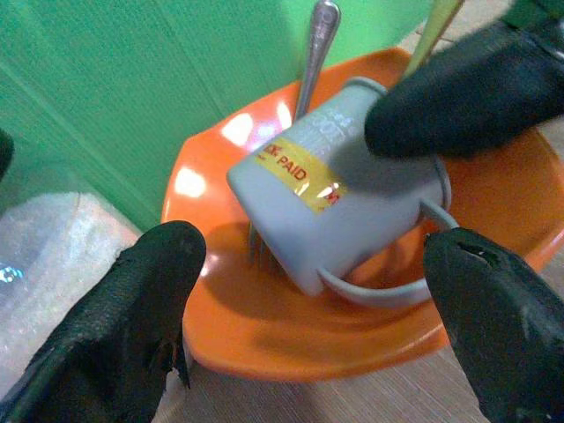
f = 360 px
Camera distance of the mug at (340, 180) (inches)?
6.4 in
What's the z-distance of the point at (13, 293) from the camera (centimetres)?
14.5 cm
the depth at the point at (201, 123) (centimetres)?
26.4 cm
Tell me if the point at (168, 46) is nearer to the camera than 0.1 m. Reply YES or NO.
NO
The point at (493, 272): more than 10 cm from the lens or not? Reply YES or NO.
NO
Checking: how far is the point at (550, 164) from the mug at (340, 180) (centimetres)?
8.0 cm
